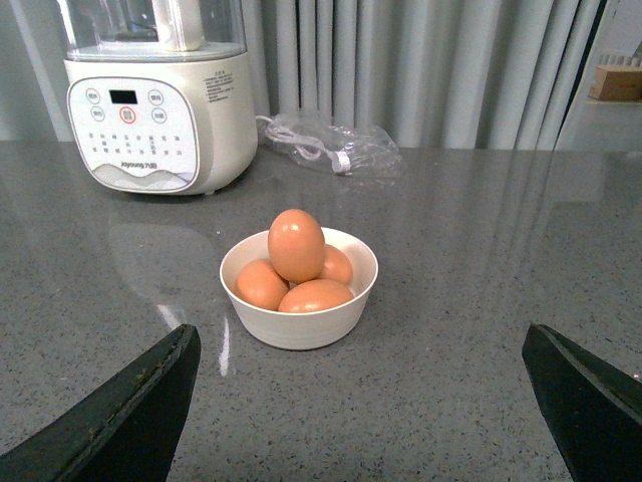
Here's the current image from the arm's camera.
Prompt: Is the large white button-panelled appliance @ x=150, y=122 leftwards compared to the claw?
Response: yes

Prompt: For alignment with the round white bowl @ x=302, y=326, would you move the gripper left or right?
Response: left

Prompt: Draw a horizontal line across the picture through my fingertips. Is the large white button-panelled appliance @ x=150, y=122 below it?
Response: no

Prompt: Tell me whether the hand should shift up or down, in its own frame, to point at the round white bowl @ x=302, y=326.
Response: down

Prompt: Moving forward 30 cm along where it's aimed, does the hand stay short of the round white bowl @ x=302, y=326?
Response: no

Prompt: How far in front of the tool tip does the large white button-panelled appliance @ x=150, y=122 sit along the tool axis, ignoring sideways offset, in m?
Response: roughly 0.372 m

